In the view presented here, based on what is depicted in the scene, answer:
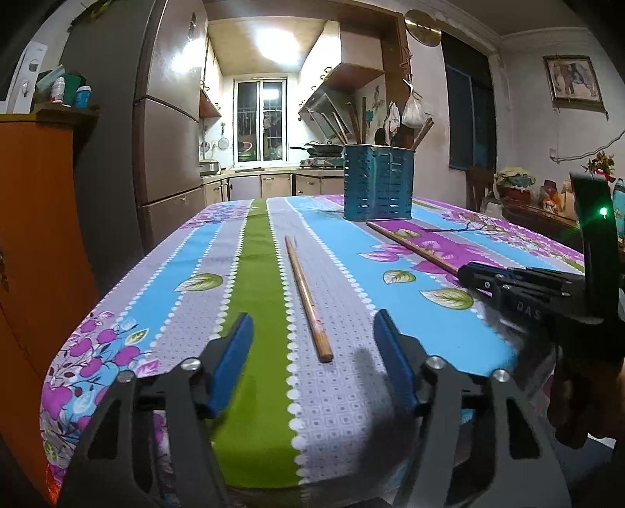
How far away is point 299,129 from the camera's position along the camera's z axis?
10.366 feet

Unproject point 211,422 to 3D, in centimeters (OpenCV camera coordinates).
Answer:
(-4.5, 7.2, 8.0)

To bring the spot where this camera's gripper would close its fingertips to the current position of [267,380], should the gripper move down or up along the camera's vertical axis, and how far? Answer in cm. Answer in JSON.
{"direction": "down", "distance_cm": 2.6}

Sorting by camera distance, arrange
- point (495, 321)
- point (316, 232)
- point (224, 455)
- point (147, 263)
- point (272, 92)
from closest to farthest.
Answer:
point (224, 455) < point (495, 321) < point (147, 263) < point (316, 232) < point (272, 92)

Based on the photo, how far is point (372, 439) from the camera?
7.5cm

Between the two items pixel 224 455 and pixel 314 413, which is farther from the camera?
pixel 314 413

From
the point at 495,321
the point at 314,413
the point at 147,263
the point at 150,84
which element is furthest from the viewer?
the point at 150,84

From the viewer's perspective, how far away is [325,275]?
0.22m

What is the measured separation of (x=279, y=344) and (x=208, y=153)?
3507mm

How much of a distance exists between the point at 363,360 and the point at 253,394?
60 millimetres

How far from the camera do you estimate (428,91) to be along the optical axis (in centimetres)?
124.8

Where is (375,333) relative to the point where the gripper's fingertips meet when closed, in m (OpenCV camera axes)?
(0.032, 0.004, -0.014)

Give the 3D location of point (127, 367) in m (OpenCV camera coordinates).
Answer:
(-0.112, 0.065, 0.101)

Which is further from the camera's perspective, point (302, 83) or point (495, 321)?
point (302, 83)

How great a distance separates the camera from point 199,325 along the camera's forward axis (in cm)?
14.8

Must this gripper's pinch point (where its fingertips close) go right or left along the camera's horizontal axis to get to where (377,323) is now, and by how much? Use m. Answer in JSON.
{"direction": "right", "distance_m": 0.032}

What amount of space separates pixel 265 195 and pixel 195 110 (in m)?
2.04

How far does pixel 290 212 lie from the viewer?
0.49 metres

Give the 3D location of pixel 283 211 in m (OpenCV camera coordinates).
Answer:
(-0.065, -0.100, 0.506)

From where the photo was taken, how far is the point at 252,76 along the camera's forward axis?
2694 millimetres

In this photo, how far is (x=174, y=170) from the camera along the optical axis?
0.75 meters

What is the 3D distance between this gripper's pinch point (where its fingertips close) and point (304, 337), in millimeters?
17

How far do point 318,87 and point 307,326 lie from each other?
2450 millimetres

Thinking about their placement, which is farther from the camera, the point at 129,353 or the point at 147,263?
the point at 147,263

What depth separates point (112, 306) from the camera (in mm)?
159

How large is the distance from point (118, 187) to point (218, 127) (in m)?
2.90

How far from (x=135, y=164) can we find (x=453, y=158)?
78.43 inches
